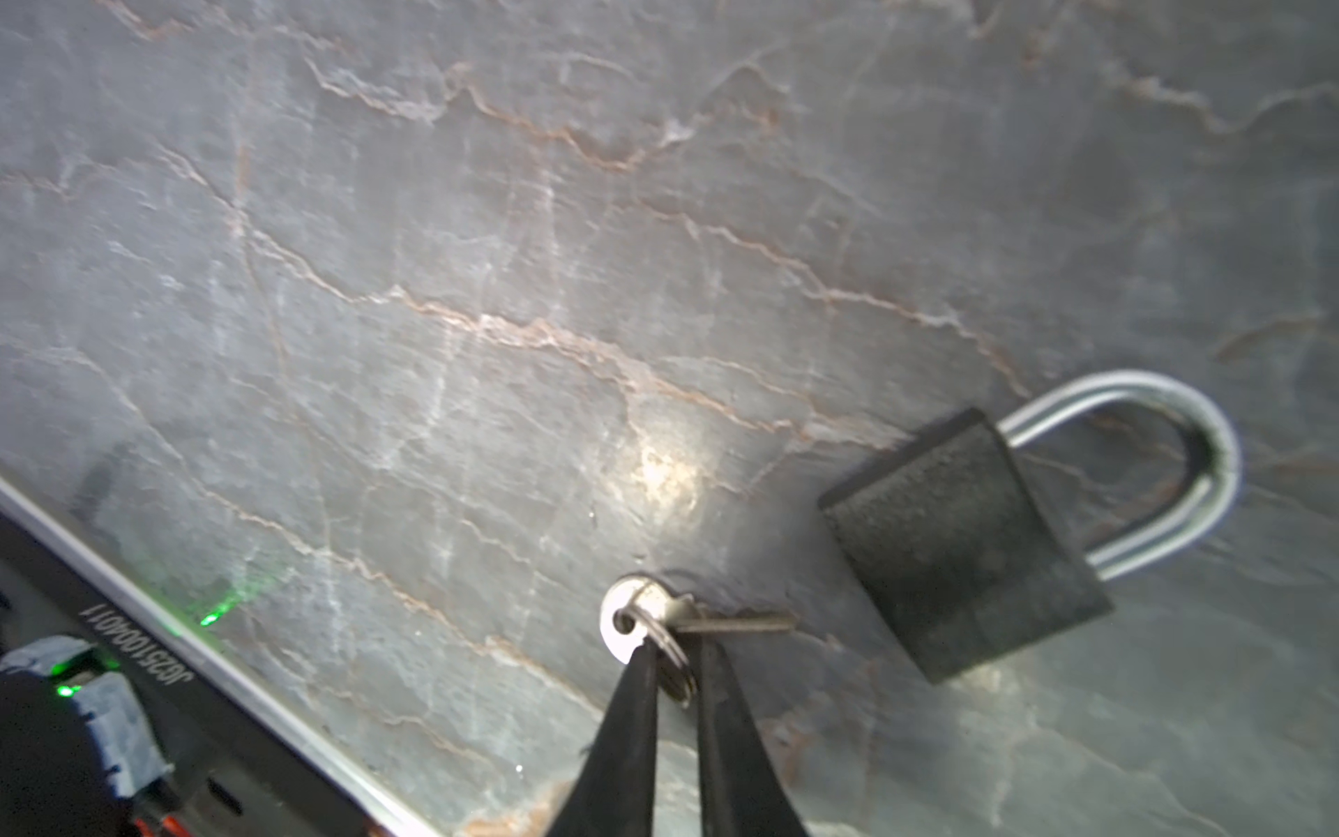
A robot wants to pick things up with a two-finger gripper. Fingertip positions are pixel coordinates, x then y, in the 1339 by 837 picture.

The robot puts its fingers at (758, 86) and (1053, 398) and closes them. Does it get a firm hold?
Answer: No

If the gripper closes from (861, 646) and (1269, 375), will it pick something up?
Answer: Yes

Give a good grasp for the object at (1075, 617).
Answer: [[918, 347], [1124, 656]]

